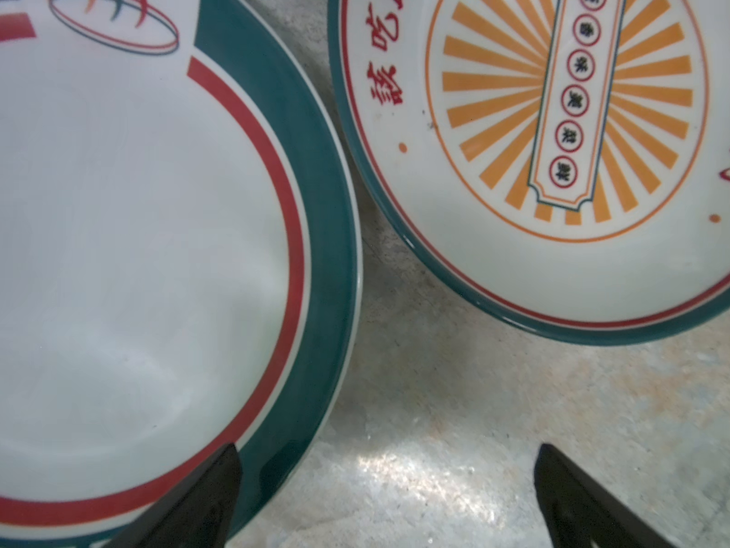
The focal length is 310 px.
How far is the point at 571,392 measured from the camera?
126mm

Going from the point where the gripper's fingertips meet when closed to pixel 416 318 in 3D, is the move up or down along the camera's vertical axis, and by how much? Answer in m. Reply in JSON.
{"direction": "up", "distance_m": 0.036}

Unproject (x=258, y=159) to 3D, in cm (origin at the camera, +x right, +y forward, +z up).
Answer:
(-3.9, 11.8, 3.9)

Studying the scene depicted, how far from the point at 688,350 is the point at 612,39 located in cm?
13.2

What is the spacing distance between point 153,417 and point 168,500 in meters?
0.06

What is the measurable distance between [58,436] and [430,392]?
13.9cm

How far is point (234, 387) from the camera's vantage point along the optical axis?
0.12 meters

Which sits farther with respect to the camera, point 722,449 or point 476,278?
point 722,449

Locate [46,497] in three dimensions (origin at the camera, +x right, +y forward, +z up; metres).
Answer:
(-0.108, 0.111, -0.071)

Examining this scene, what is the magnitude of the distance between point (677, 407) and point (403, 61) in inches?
7.20

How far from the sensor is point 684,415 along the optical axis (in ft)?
0.42

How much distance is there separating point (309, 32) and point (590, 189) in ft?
0.42

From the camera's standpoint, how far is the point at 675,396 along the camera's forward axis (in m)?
0.13

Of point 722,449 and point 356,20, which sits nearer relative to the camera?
point 356,20

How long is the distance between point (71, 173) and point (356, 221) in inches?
4.13

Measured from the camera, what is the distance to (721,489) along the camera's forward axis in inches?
5.00

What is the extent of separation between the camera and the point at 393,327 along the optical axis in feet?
0.41

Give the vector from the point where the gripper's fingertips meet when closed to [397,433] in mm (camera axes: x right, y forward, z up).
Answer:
(7, 31, -8)

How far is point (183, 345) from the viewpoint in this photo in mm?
121

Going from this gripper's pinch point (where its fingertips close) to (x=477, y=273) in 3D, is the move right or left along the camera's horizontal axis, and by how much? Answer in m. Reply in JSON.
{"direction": "right", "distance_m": 0.034}

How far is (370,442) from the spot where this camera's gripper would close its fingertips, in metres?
0.03

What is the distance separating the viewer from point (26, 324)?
0.12 m

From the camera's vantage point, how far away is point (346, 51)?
4.10 inches

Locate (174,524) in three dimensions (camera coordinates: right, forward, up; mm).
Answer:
(-40, 67, -50)
